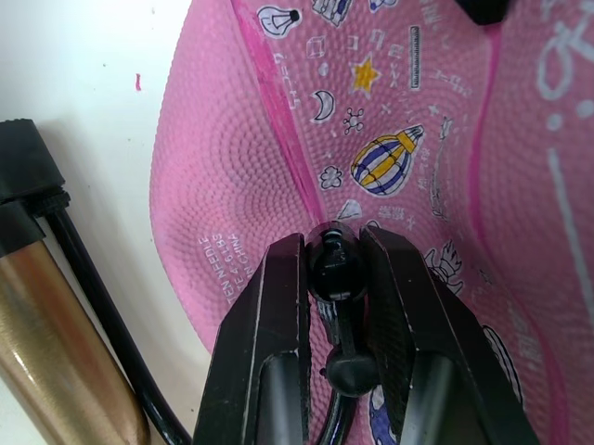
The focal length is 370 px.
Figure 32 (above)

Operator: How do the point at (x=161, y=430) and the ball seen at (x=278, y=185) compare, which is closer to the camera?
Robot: That would be the ball seen at (x=278, y=185).
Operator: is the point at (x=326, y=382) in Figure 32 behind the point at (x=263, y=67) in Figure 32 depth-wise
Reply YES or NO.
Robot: YES.
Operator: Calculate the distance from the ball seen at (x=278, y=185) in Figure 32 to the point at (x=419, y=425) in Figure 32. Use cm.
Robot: ~6.3 centimetres
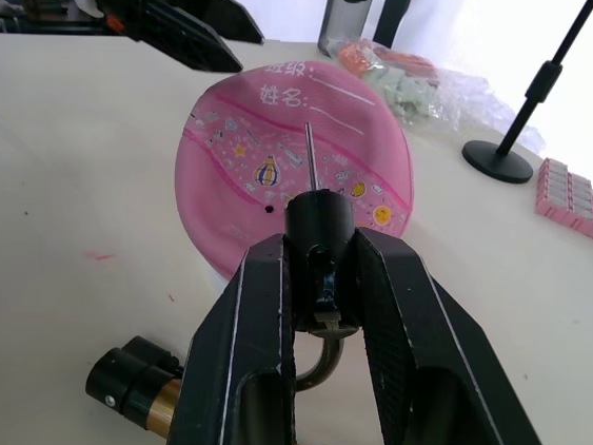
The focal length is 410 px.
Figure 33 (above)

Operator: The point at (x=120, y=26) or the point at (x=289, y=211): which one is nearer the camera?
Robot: The point at (x=289, y=211).
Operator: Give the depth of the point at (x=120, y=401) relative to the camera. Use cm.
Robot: The camera is 20.7 centimetres from the point at (x=120, y=401).
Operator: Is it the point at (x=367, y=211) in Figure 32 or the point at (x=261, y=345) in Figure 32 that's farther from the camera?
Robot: Farther: the point at (x=367, y=211) in Figure 32
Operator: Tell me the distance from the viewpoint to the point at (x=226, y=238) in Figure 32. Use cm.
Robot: 10.6 centimetres, roughly.
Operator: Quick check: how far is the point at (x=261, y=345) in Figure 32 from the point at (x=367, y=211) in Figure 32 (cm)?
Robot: Best guess: 5.6 centimetres.
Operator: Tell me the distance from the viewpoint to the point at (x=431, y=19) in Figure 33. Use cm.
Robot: Depth: 86.9 centimetres.
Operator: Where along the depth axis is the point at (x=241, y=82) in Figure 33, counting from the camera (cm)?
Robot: The depth is 27.6 centimetres.
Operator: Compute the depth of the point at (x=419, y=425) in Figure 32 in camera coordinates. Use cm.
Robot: It's about 6.2 centimetres away.
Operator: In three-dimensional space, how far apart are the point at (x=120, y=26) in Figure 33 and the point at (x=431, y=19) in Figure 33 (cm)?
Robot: Estimated: 78.0 centimetres.
